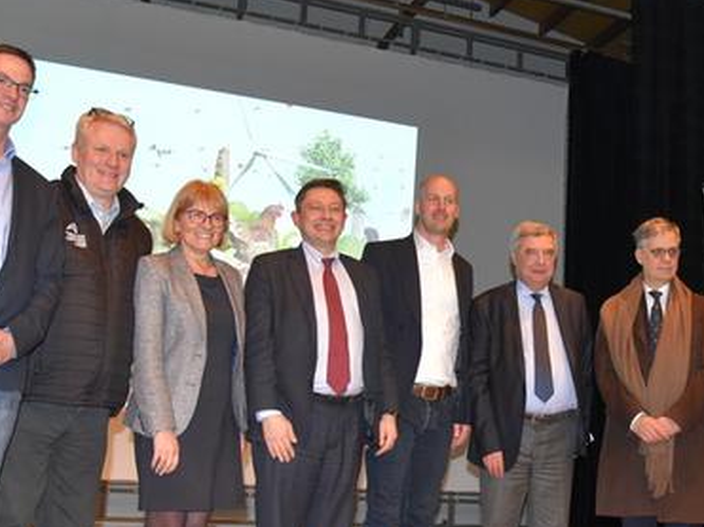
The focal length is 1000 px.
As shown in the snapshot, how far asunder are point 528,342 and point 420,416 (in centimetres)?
49

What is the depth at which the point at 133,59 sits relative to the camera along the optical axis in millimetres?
6710

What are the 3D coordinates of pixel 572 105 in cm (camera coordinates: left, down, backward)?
(-175, -126, -788)

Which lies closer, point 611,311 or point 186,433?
point 186,433

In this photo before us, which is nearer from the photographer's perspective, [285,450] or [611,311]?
[285,450]

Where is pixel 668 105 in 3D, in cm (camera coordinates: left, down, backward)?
(-232, -117, -718)

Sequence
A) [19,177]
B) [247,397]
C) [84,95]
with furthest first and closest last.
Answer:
[84,95] > [247,397] > [19,177]

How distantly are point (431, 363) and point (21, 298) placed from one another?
1.35m

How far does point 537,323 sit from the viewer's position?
347 cm

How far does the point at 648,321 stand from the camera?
347 cm

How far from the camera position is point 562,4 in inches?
313

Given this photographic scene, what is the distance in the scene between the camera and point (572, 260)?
773 centimetres

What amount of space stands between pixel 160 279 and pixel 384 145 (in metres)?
4.30

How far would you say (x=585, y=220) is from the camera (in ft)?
25.4

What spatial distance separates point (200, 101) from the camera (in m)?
6.67

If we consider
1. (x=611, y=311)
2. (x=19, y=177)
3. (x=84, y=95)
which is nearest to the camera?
(x=19, y=177)

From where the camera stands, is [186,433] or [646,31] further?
[646,31]

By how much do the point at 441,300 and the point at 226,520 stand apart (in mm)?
4065

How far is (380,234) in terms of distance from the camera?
6.78m

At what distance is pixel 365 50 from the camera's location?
722 centimetres

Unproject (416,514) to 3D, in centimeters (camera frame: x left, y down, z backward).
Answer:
(-21, 83, -329)

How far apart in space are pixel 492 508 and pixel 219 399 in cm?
105

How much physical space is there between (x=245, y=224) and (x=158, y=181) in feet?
1.90
